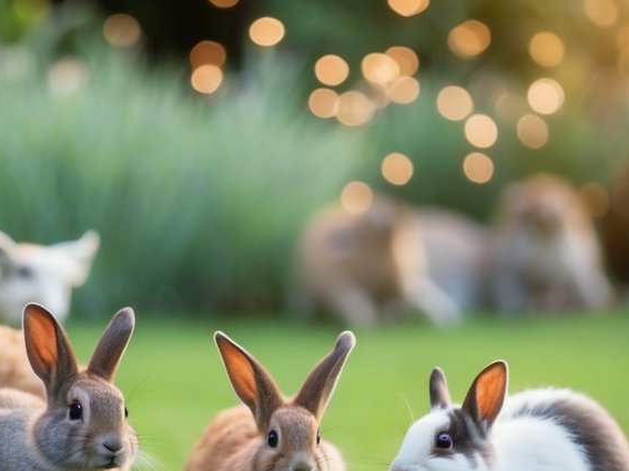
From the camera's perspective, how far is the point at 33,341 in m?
3.87

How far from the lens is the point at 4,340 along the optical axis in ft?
16.4

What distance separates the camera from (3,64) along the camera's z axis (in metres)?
13.8

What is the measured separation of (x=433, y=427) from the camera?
13.3ft

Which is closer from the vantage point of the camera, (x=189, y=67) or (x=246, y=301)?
(x=246, y=301)

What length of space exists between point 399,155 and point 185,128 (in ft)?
14.4

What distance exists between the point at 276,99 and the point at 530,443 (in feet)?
35.2

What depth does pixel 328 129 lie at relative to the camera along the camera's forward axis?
15.4m

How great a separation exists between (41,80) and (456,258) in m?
4.53

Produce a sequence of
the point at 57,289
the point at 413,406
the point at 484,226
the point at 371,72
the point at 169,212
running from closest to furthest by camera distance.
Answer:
the point at 57,289 < the point at 413,406 < the point at 169,212 < the point at 484,226 < the point at 371,72

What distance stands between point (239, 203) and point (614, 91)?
658 centimetres

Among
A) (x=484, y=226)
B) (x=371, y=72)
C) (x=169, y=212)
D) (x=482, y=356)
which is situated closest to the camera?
(x=482, y=356)

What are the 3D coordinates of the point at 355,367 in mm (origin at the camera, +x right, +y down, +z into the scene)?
(276, 894, 9607)

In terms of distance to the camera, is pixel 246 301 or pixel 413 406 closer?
pixel 413 406

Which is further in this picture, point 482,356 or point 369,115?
point 369,115

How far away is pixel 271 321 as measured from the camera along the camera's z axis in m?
12.9

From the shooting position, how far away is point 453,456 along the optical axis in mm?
3985

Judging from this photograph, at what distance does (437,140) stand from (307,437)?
13111mm

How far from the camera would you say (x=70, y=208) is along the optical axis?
1218cm

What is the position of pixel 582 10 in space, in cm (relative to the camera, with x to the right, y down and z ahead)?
(526, -443, 2864)

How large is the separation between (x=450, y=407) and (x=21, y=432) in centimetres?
124

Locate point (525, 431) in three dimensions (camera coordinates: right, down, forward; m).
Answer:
(0.62, 0.58, 4.22)

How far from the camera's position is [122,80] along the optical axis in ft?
44.0
